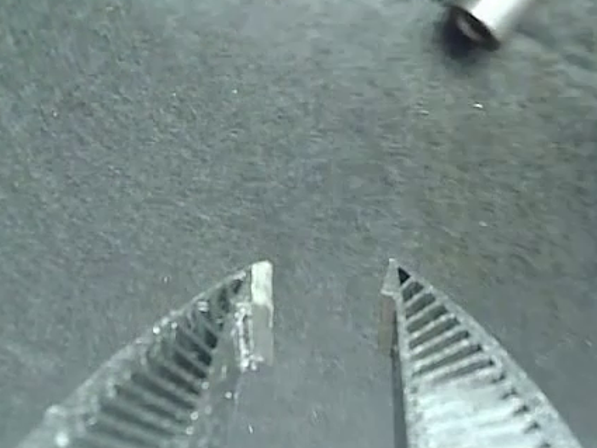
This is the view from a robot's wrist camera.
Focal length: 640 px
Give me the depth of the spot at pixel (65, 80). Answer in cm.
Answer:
16.9 cm
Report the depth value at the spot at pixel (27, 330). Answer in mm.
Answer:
178 mm
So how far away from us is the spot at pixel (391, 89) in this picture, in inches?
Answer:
7.1 in
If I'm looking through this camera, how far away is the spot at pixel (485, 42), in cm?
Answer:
17.5 cm
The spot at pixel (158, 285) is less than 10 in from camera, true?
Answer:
yes
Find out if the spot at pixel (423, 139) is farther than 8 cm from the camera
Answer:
yes
